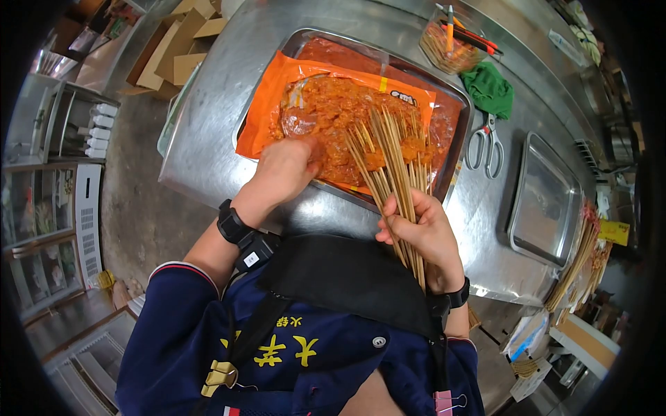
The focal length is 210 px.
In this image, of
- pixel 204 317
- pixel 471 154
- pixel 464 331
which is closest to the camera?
pixel 204 317

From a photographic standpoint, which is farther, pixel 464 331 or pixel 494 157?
pixel 494 157

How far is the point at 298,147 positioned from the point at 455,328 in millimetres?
367

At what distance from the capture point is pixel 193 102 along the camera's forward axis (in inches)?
14.75

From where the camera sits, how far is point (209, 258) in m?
0.264

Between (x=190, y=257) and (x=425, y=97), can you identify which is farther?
(x=425, y=97)

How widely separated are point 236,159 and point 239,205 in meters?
0.162

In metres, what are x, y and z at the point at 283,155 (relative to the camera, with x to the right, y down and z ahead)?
(-0.054, -0.065, 0.269)

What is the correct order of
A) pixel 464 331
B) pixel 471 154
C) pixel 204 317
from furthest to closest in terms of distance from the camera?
pixel 471 154
pixel 464 331
pixel 204 317

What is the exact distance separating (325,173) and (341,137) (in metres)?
0.063

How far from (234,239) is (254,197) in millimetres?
61

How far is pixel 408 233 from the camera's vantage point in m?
0.220

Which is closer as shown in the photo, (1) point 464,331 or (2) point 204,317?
(2) point 204,317

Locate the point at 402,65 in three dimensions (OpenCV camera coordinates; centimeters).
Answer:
(14.6, -26.7, 32.5)

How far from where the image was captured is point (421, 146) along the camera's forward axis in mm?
279

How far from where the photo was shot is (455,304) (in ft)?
0.790

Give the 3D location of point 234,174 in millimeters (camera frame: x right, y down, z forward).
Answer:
(-175, -59, 382)

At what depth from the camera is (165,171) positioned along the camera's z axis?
1.290 feet

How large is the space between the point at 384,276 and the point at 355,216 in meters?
0.160

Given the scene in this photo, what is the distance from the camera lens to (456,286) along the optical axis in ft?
0.756

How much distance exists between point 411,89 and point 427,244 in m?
0.266

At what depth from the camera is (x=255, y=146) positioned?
331 millimetres

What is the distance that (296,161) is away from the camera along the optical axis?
0.268 metres
